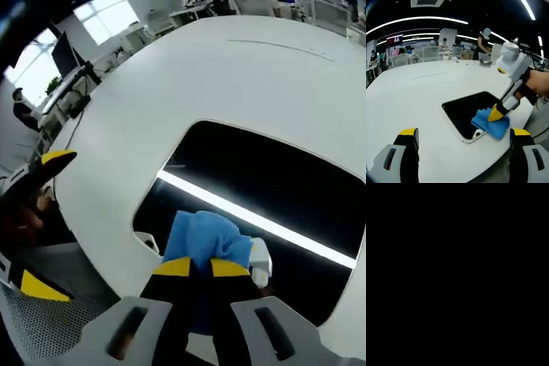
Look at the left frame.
Q: In terms of distance to the camera, which is greater: the cloth near (204, 238) or the spot at (165, 107)?
A: spot at (165, 107)
Q: Let me know whether the spot at (77, 134) is farther from the camera than 70 cm.
A: nope
Q: How far is the spot at (77, 134) located from the cloth near (204, 238) in cm?
A: 42.6
Q: the depth at the spot at (139, 193) in cm?
A: 19.0
Q: distance camera the spot at (303, 226)
(in cm)
A: 10.7
Q: Is the spot at (142, 110) nearer to the camera than the spot at (305, 226), or the other way round?
A: spot at (305, 226)
